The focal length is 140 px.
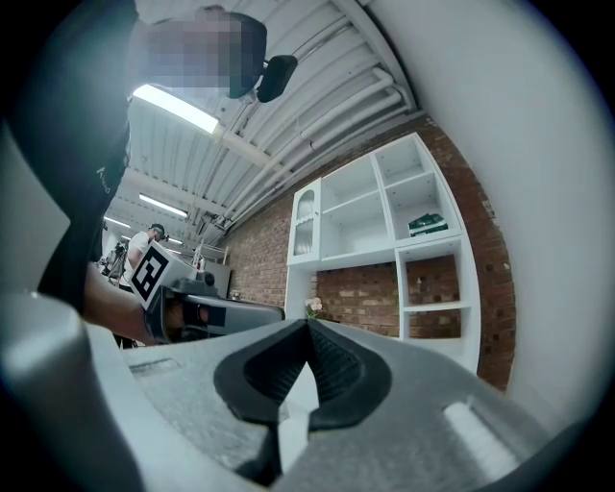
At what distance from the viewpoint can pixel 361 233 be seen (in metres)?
1.015

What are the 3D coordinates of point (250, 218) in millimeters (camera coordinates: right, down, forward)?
(-1276, -524, 3044)

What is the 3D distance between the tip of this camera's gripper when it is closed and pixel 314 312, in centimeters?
104.4

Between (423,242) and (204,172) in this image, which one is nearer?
(423,242)

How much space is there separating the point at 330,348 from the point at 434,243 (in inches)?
25.11

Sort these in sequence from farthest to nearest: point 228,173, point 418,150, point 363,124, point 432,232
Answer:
point 228,173 > point 363,124 > point 418,150 > point 432,232

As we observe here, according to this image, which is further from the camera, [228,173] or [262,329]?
[228,173]

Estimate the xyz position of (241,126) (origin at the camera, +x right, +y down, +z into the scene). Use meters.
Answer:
(-0.945, -1.648, 1.628)

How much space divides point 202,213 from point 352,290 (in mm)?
4668

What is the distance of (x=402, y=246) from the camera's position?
0.570 metres

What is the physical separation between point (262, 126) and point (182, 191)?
2740mm

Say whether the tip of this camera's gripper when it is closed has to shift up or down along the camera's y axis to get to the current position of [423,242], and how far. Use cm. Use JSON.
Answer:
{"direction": "up", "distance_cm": 5.2}

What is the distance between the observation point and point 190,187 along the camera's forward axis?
9.177 feet

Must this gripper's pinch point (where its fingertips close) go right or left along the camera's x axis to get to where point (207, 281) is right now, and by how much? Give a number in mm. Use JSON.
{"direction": "left", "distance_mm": 136}

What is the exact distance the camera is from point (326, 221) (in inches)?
39.81

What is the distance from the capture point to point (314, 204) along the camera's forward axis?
3.452ft

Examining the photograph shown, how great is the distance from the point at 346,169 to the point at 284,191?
1.494 meters

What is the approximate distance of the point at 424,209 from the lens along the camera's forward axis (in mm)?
741

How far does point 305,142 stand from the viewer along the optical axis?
5.040ft

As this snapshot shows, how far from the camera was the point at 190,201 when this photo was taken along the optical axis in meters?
2.965

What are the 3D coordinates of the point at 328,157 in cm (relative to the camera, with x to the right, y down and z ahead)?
(25.0, -108.1, 167.7)

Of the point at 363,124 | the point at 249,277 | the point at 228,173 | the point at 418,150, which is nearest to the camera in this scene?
the point at 418,150

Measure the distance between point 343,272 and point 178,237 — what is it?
631.1 cm

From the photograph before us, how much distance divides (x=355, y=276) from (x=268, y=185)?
1.849m

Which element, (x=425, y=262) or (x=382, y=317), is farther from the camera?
(x=382, y=317)

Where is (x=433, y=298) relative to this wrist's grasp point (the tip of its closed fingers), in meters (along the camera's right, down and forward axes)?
(0.708, 0.260, 0.527)

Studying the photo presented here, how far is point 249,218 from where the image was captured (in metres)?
3.096
